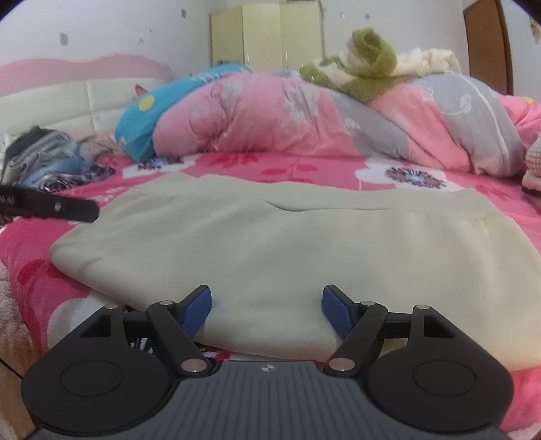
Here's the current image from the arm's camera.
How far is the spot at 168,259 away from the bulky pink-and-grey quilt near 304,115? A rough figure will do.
49 cm.

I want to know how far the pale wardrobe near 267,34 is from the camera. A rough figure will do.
173 cm.

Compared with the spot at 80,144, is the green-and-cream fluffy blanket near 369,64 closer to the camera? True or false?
True.

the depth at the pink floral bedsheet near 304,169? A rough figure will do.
49 cm.

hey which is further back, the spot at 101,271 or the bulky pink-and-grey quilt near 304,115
The bulky pink-and-grey quilt near 304,115.

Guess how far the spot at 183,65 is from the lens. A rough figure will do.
159 cm.

